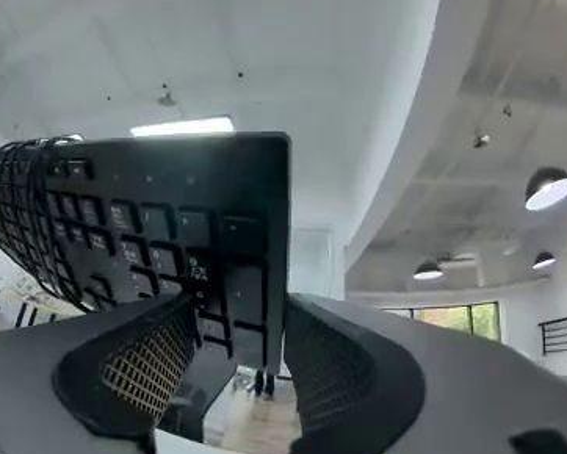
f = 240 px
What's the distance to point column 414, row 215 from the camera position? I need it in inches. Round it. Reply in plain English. The distance from the camera to point column 414, row 215 is 173 inches.
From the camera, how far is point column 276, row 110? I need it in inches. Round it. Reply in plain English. The camera sees point column 276, row 110 at a depth of 110 inches.
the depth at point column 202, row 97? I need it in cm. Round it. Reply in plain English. Along the camera's viewing axis, point column 202, row 97 is 266 centimeters out.
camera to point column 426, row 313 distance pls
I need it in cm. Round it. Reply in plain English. In camera coordinates, point column 426, row 313 has a depth of 537 centimeters.
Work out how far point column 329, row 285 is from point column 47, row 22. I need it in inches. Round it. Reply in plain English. distance from point column 329, row 285 to point column 47, row 22 is roughly 185 inches
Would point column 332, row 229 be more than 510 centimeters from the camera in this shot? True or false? false
